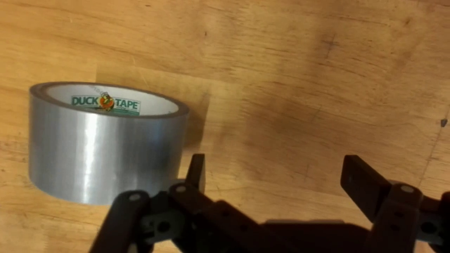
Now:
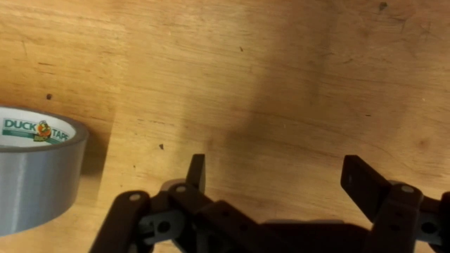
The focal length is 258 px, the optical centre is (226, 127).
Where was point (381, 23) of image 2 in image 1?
out of view
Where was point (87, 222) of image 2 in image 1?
out of view
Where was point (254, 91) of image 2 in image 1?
out of view
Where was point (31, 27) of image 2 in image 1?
out of view
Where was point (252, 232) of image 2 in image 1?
on the gripper
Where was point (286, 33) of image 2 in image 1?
out of view
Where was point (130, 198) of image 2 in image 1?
on the gripper
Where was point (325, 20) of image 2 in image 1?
out of view
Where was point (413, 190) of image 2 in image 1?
on the gripper
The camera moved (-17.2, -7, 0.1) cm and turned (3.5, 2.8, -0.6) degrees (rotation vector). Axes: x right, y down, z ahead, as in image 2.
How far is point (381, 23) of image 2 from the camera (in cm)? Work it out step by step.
In image 1: out of view, so can't triangulate
Depth by eye ~ 18.0 cm
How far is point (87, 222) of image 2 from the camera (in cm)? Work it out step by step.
In image 1: out of view, so can't triangulate
Depth by eye ~ 21.7 cm
